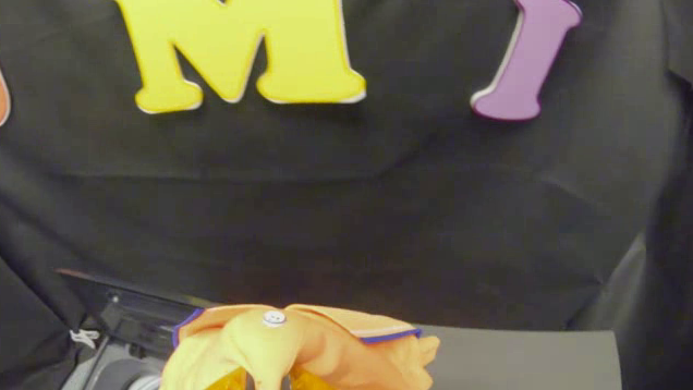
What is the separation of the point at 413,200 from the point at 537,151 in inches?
10.10

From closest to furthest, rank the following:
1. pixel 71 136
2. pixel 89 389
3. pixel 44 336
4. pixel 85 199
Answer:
1. pixel 89 389
2. pixel 71 136
3. pixel 85 199
4. pixel 44 336

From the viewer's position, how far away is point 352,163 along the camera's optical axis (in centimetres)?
57.9

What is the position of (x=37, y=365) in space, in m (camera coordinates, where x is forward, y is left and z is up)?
(0.822, 1.212, -0.778)

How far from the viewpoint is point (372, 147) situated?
0.558m

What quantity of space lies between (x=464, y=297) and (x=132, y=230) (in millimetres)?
800

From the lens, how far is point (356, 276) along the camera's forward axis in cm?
74.0

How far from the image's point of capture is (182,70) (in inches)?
17.38

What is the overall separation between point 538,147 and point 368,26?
36.0 cm

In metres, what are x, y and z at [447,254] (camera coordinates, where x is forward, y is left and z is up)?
(0.695, -0.211, -0.133)

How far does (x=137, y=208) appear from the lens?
0.651 m

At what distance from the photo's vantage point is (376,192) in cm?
61.5

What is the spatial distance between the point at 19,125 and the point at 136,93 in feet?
1.160

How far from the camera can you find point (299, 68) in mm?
451

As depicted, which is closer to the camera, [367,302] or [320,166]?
[320,166]

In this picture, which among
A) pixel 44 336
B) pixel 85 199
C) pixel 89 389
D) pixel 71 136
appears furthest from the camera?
pixel 44 336

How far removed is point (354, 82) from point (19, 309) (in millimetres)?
1339

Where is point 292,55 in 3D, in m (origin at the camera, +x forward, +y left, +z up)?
(0.437, 0.063, 0.219)

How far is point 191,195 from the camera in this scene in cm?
62.2

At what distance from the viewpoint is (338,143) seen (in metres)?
0.553

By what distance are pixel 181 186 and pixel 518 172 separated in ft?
2.039

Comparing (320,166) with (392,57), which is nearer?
(392,57)
